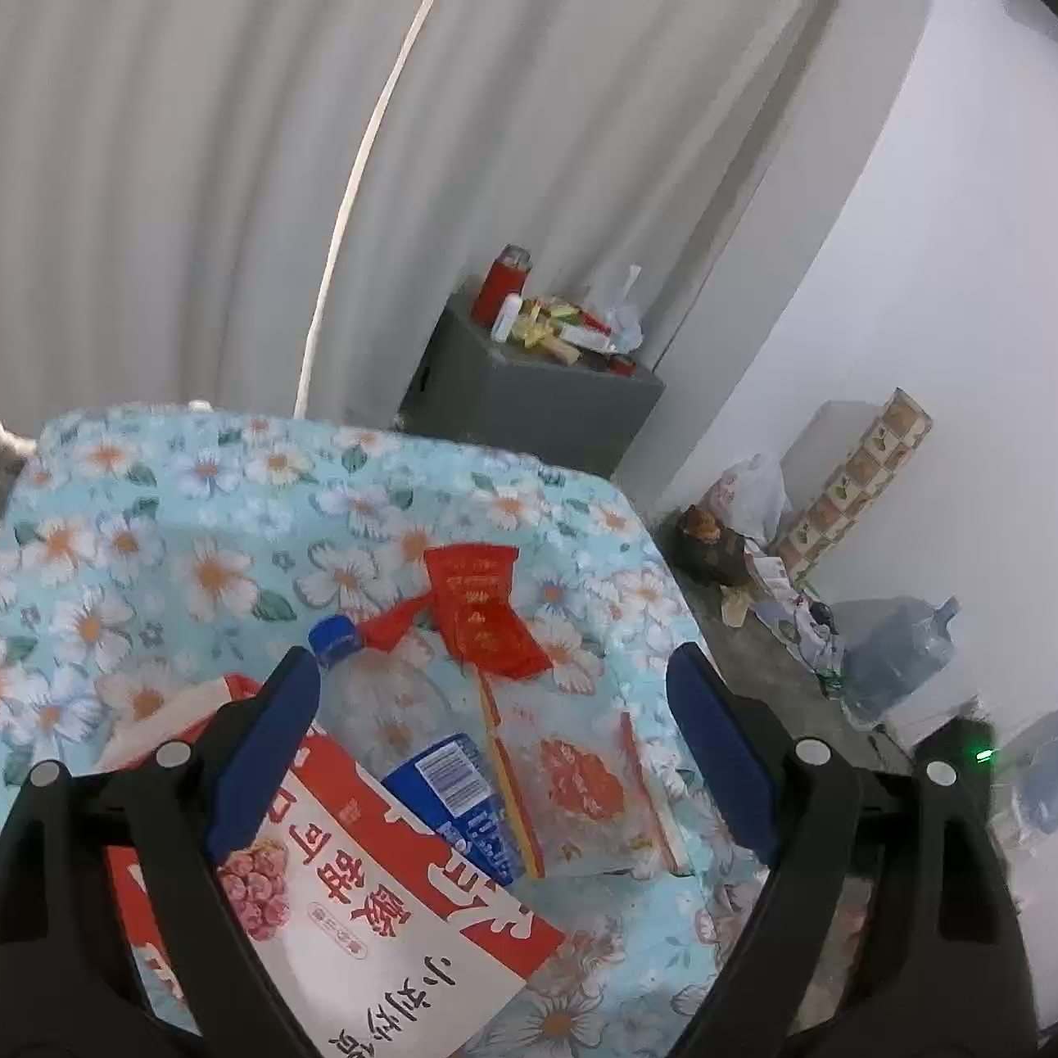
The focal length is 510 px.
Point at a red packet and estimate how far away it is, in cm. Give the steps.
Position in the image: (485, 607)
Edge pixels: (454, 658), (480, 542)
Apparent size = √((480 − 454)² + (658 − 542)²) = 119 px
Real size ≈ 8.2 cm
Distance from the camera = focal length × real size / apparent size = 510 × 8.2 / 119 = 35.1 cm
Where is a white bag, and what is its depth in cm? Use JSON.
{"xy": [747, 492], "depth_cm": 143.6}
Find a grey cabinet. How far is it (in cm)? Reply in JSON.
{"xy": [534, 394], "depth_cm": 104.3}
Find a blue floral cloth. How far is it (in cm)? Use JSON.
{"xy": [182, 525], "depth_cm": 31.0}
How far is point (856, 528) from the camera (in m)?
1.354
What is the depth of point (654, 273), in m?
1.316
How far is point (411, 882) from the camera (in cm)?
17.4
